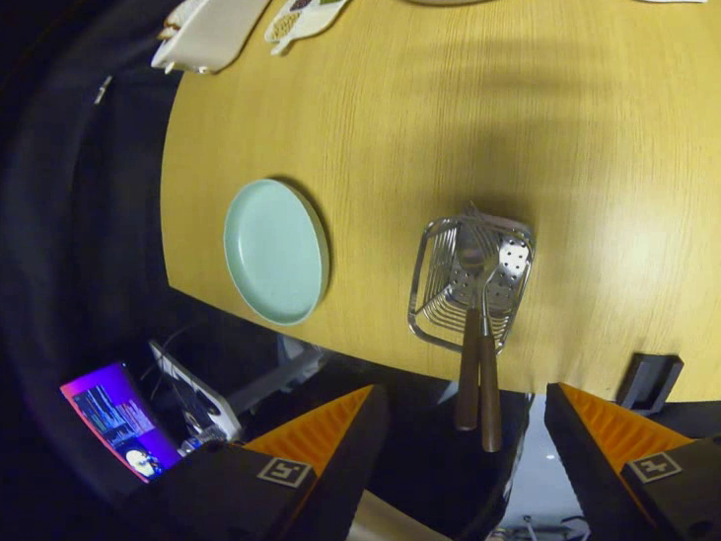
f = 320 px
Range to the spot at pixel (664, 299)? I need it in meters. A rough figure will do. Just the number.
0.20
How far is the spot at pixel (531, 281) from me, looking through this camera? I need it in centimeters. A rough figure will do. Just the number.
28
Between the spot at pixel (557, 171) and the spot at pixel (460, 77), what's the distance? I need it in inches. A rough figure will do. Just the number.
6
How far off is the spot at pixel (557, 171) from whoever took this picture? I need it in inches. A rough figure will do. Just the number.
9
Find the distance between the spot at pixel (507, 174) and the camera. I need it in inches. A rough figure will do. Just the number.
10
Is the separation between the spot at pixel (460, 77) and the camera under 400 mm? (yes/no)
Yes
